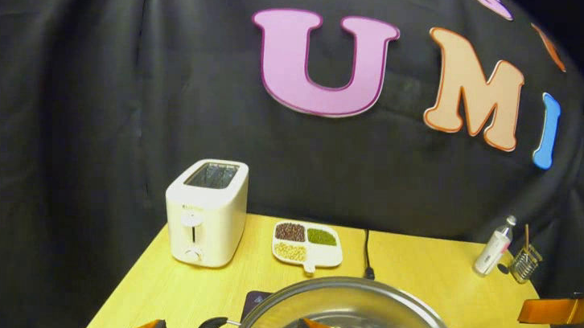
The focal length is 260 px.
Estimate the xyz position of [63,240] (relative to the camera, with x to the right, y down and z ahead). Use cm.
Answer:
(-50.7, 17.1, 38.0)

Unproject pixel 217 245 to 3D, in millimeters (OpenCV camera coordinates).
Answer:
(-125, 157, 401)

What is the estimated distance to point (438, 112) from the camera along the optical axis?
539 millimetres

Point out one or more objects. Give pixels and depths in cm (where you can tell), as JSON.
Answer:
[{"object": "small white bottle", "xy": [495, 248]}, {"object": "white two-slot toaster", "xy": [207, 211], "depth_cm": 37.9}, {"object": "bare yellow wooden worktop", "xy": [426, 266], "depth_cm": 52.1}, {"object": "round stainless-steel pot", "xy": [409, 321], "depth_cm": 24.7}, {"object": "clear glass cup", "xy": [524, 263]}]

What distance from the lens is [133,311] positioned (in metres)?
0.273

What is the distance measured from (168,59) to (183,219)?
439 millimetres

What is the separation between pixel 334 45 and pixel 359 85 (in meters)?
0.111

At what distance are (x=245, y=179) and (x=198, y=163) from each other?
0.121 meters

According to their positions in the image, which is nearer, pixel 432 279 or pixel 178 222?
pixel 178 222

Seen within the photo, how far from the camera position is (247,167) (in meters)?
0.541

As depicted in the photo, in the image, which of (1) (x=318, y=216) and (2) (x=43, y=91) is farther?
(1) (x=318, y=216)

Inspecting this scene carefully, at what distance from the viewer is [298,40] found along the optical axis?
49.2cm

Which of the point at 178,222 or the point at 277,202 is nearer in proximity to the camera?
the point at 178,222

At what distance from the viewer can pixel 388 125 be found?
55.4 cm

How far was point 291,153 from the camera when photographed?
0.581 metres

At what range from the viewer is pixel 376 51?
0.498 meters

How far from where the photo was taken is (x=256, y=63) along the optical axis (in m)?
0.525

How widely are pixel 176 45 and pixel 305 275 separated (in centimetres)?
64.4
